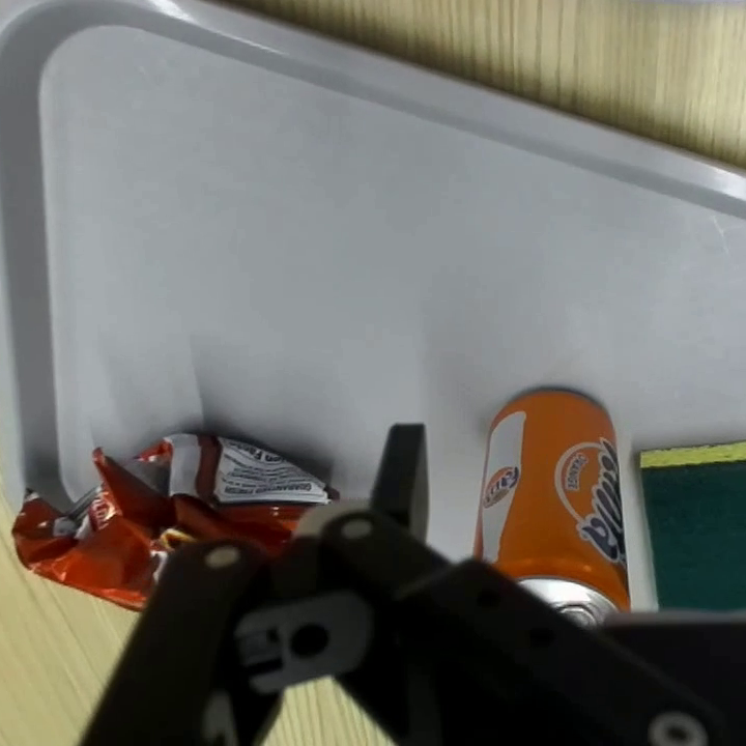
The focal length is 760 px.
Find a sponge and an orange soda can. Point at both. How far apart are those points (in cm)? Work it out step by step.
Sponge: at (728, 527), depth ≈ 33.9 cm
Orange soda can: at (549, 487), depth ≈ 27.0 cm
Offset in the image plane ≈ 9.0 cm
Depth offset = 33.9 - 27.0 = 6.9 cm
Straight-line distance = sqrt(offset in the image plane^2 + depth offset^2) = sqrt(9.0^2 + 6.9^2) = 11.3 cm
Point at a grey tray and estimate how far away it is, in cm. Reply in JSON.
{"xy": [389, 260], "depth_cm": 29.4}
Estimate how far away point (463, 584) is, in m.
0.095
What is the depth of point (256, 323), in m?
0.313
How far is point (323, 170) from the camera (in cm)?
27.5
